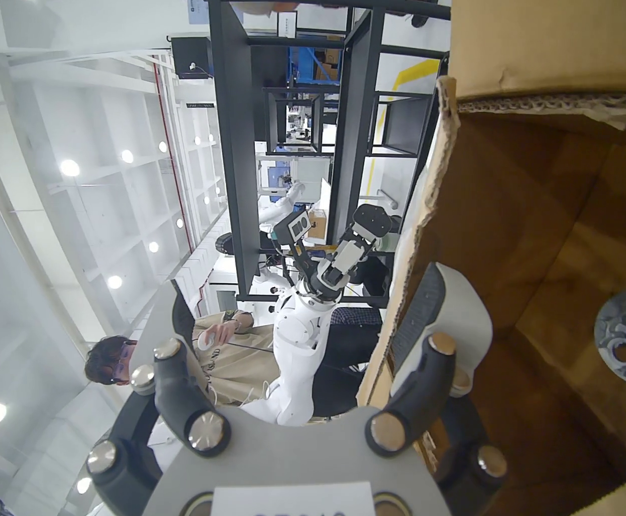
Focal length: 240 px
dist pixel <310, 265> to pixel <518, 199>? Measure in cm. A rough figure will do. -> 29 centimetres
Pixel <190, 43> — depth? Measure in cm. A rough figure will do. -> 355 centimetres
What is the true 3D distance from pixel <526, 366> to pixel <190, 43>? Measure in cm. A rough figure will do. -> 525 centimetres
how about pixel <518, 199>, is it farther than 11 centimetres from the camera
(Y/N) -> Y
